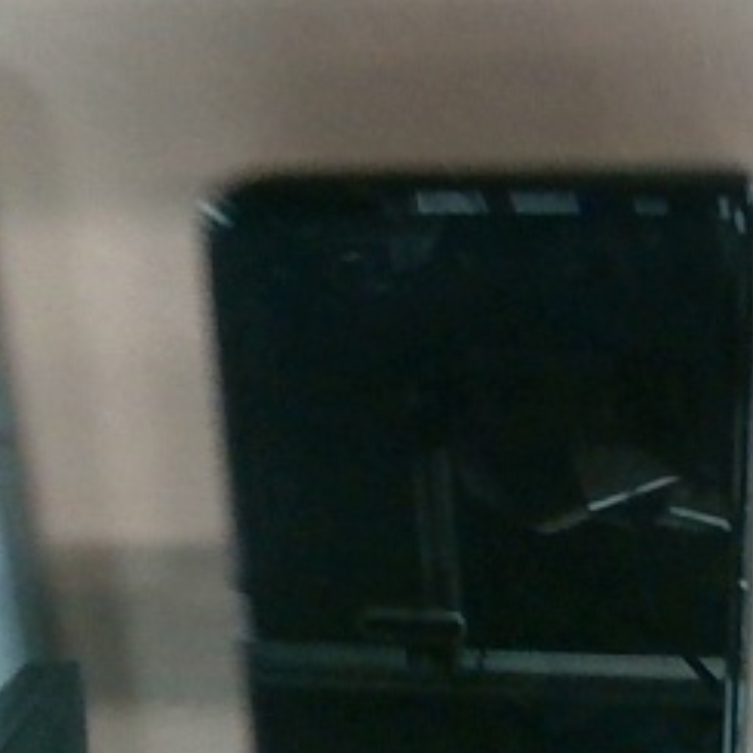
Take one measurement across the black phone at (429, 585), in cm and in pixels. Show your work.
Actual size ~ 6.6 cm
Endpoints: (241, 585), (751, 585)
Size in the image = 751 - 241 = 510 px
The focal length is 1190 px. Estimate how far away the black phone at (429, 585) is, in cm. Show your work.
Distance = focal length * actual size / size in the image = 1190 * 6.6 / 510 = 15.4 cm
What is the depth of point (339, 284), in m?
0.143
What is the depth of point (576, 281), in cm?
14.1
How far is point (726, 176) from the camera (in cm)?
14.1
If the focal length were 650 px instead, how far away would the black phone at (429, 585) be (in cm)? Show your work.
Distance = focal length * actual size / size in the image = 650 * 6.6 / 510 = 8.4 cm
